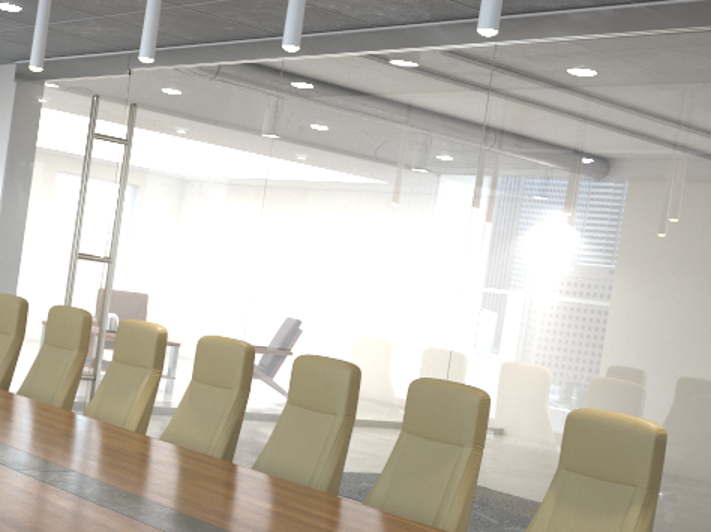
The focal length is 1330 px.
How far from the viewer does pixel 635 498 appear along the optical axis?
513cm

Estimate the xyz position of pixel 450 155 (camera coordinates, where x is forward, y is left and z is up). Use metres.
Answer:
(8.39, -0.58, 0.68)

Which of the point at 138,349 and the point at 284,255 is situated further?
the point at 284,255

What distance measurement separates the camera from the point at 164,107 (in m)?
10.7

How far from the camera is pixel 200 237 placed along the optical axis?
33.4ft

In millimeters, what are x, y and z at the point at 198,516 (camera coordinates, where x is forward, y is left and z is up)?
(4474, 532, -853)

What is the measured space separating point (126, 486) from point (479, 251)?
375 cm

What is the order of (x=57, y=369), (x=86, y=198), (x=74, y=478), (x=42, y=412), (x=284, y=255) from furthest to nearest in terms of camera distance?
(x=86, y=198), (x=284, y=255), (x=57, y=369), (x=42, y=412), (x=74, y=478)

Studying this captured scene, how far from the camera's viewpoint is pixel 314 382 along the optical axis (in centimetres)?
639

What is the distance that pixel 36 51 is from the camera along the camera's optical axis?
21.7ft

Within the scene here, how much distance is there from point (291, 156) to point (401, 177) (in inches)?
44.3

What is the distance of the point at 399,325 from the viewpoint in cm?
853

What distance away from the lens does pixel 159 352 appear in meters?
7.43

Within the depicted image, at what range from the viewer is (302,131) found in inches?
372

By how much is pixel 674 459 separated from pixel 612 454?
6.28 ft

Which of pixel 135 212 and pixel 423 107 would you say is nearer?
pixel 423 107

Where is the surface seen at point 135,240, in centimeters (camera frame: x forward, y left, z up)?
(1080, 180, 21)

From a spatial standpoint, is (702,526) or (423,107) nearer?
(702,526)

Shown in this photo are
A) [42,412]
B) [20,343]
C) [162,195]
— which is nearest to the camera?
[42,412]

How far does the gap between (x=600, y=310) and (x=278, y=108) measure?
323 centimetres

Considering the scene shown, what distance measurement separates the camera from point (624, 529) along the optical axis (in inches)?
201

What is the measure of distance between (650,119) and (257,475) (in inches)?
123

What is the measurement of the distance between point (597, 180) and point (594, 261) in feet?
1.48
